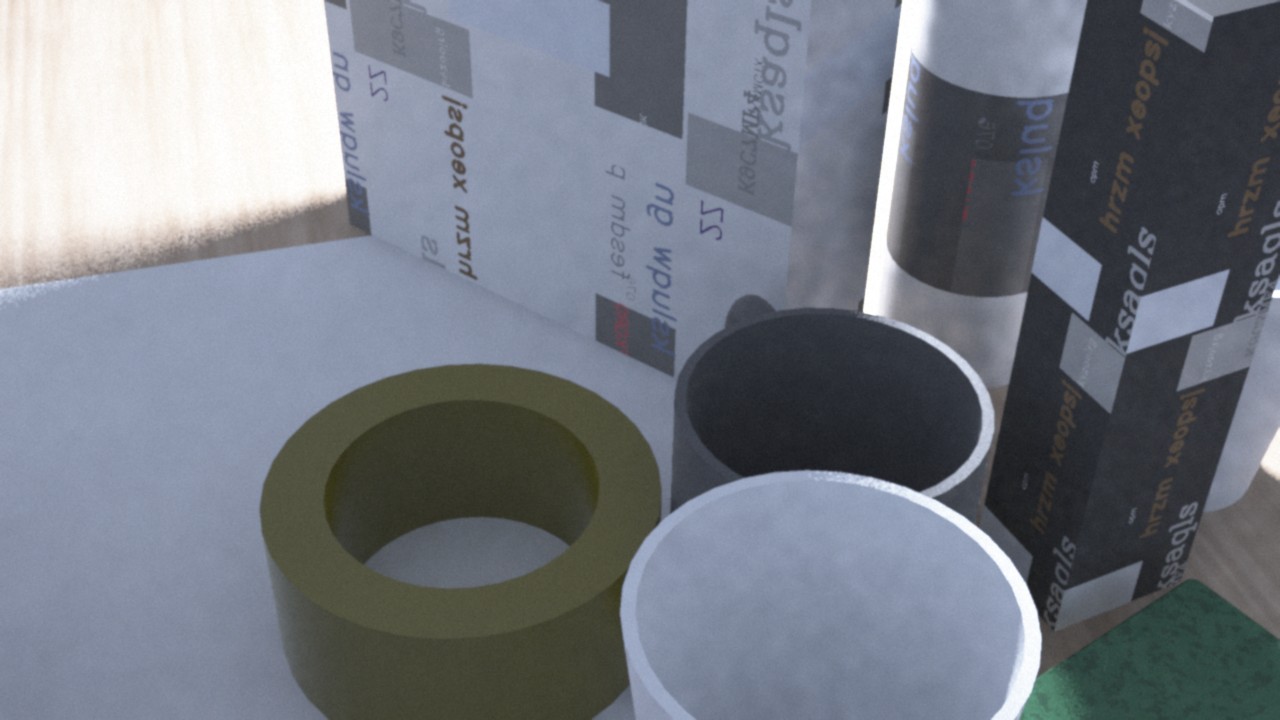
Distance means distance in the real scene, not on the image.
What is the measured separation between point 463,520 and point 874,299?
187 mm

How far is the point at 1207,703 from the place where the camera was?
41.3 centimetres

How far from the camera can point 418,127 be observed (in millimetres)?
571

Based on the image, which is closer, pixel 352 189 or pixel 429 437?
pixel 429 437

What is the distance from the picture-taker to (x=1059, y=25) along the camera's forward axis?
468 millimetres

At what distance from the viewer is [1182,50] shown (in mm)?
355

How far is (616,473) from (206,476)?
14.9 cm

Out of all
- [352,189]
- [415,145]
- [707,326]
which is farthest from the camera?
[352,189]

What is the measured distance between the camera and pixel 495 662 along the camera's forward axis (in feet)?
1.327

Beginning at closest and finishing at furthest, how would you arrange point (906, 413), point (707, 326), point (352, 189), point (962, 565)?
point (962, 565), point (906, 413), point (707, 326), point (352, 189)

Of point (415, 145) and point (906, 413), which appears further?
point (415, 145)

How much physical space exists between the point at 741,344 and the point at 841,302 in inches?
3.79

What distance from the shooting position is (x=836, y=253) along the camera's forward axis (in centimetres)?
52.2

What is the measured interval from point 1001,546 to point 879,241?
0.179 m

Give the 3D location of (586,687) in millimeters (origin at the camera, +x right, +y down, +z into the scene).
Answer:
(-14, 88, 427)

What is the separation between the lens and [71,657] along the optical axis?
1.484ft

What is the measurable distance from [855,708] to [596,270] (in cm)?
21.7

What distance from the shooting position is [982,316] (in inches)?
21.01

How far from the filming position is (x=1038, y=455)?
0.448 m

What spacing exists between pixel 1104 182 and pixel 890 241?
0.514ft

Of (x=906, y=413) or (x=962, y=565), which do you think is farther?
(x=906, y=413)

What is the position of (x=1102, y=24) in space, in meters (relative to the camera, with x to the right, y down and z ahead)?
(0.110, -0.079, 0.376)

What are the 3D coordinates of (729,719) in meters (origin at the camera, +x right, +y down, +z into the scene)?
(0.021, 0.086, 0.380)
